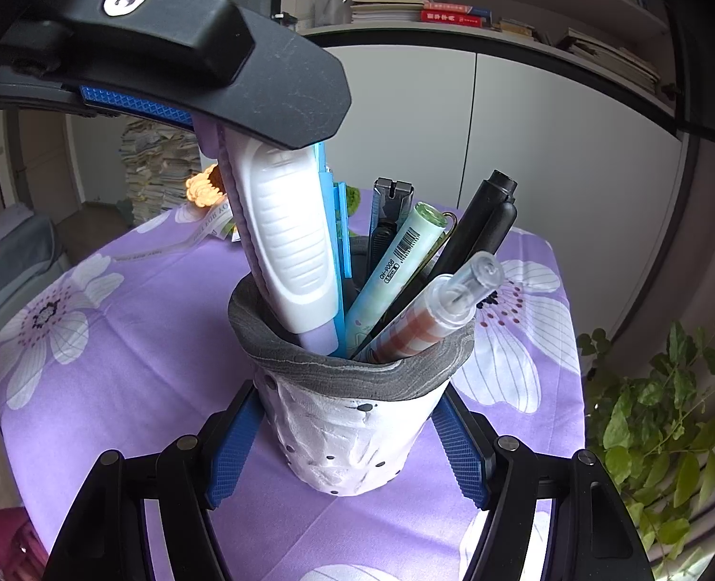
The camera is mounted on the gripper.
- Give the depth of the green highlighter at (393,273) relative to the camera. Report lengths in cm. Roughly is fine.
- Roughly 8 cm.
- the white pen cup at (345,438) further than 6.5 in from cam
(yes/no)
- No.
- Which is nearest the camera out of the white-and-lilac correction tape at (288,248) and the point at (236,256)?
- The white-and-lilac correction tape at (288,248).
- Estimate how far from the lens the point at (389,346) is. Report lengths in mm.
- Roughly 68 mm.
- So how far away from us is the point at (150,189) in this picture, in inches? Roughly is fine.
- Roughly 44 in.
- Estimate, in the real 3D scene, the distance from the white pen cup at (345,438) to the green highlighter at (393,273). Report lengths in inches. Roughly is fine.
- Roughly 2 in.
